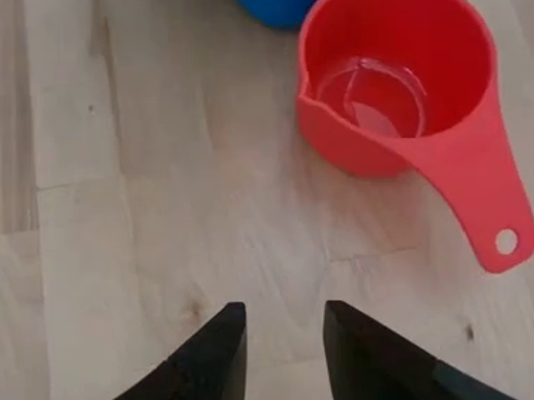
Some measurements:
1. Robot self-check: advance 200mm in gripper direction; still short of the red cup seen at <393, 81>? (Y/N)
N
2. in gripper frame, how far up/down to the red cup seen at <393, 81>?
Go 1.9in up.
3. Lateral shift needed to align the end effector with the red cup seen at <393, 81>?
Probably 2.7in right.
